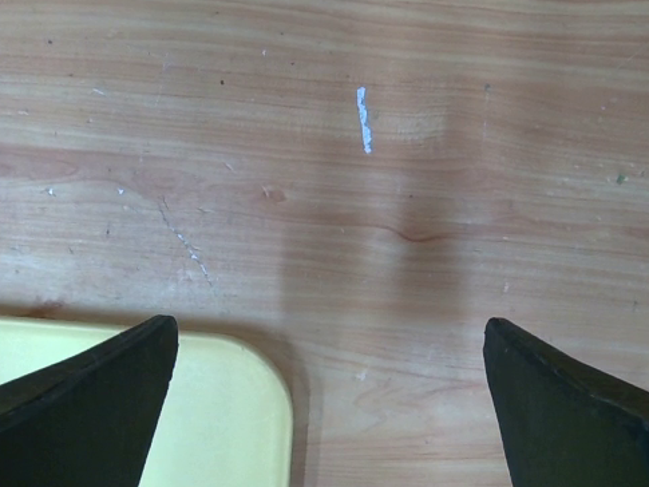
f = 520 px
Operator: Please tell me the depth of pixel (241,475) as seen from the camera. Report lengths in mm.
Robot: About 226mm
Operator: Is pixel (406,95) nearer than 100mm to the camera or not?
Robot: No
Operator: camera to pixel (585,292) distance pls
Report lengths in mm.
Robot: About 213mm
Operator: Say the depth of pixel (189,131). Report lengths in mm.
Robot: About 216mm
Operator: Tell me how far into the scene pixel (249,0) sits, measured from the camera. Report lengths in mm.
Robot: About 209mm
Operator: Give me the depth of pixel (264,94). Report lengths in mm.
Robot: About 212mm
